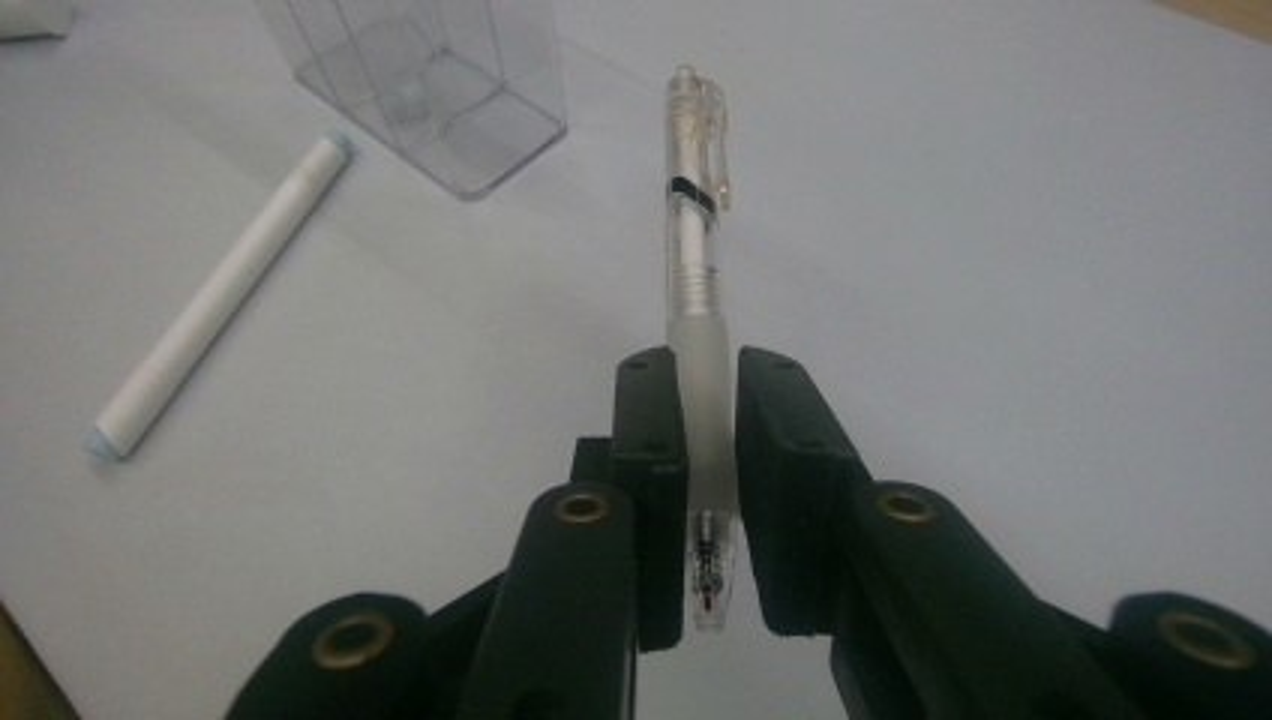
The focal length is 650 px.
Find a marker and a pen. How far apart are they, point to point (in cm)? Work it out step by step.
Marker: pixel (157, 379), depth ≈ 21.0 cm
Pen: pixel (691, 247), depth ≈ 10.6 cm
Gap across the image ≈ 16.6 cm
Depth gap = 21.0 - 10.6 = 10.4 cm
Straight-line distance = √(gap across the image² + depth gap²) = √(16.6² + 10.4²) = 19.6 cm
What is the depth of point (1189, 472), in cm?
20.2
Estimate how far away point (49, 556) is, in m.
0.190
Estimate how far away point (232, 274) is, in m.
0.233
